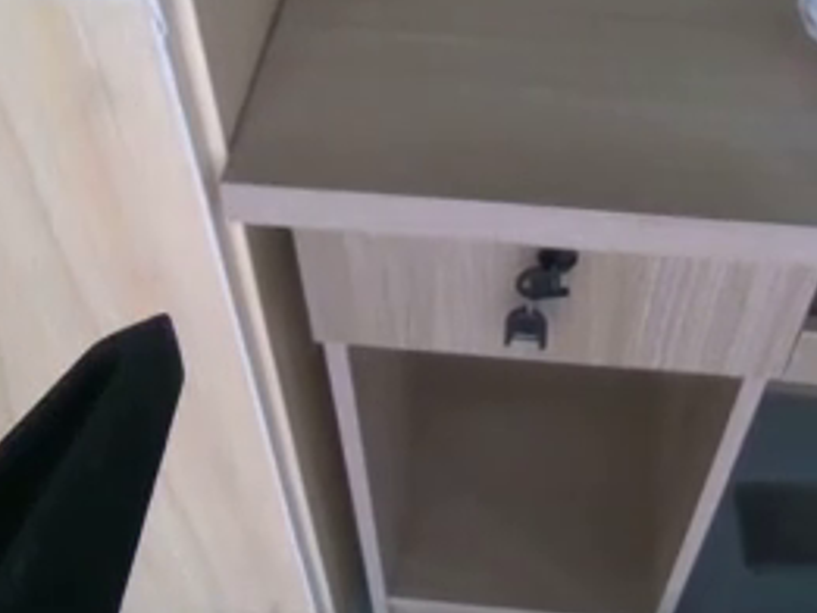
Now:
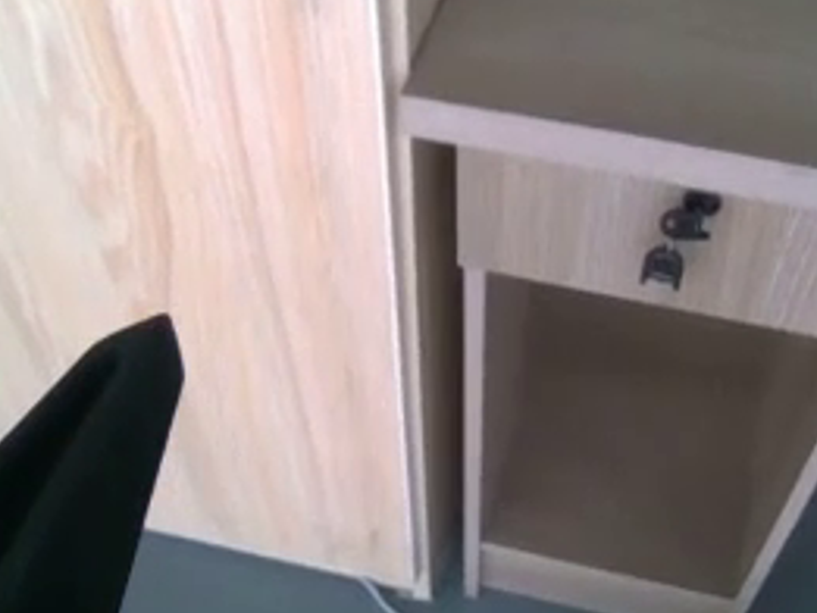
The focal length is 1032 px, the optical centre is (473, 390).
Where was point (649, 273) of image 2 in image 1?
[513, 333]
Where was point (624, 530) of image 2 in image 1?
[533, 564]
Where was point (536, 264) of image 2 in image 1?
[397, 333]
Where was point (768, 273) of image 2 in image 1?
[636, 319]
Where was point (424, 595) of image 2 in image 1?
out of view
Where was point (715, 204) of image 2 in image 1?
[571, 260]
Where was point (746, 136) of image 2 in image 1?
[592, 187]
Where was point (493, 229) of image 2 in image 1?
[345, 304]
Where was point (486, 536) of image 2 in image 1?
[393, 592]
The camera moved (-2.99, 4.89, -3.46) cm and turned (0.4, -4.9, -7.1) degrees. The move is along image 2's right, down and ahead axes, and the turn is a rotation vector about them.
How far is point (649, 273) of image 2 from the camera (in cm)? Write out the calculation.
Same point in image 1: (513, 333)
Lens distortion: small
With the camera's turn undone = (513, 333) rotated by (-0.4, 4.9, 7.1) degrees = (608, 351)
Shift in y = 351 - 273 = 78 px
Pixels from centre = 351 - 390 = -39 px
Depth = (focal length · move down - pixels from centre · move ahead) / shift = (1032 · 4.89 - (-39) · (-3.46)) / 78 = (5046.48 - 134.94) / 78 = 4911.54 / 78 = 63.0 cm
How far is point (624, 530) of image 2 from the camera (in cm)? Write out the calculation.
Same point in image 1: (533, 564)
Lens distortion: small
With the camera's turn undone = (533, 564) rotated by (-0.4, 4.9, 7.1) degrees = (599, 584)
Shift in y = 584 - 530 = 54 px
Pixels from centre = 584 - 390 = 194 px
Depth = (focal length · move down - pixels from centre · move ahead) / shift = (1032 · 4.89 - 194 · (-3.46)) / 54 = (5046.48 - (-671.24)) / 54 = 5717.72 / 54 = 105.9 cm
